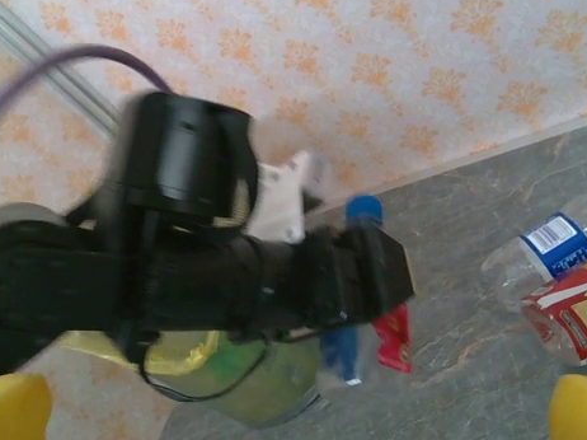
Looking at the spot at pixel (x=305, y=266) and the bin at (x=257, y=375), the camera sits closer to the spot at pixel (x=305, y=266).
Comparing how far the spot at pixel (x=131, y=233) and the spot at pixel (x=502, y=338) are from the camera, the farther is the spot at pixel (x=502, y=338).
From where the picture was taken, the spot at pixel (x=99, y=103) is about 814 mm away.
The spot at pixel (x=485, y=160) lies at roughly 627 mm from the camera.
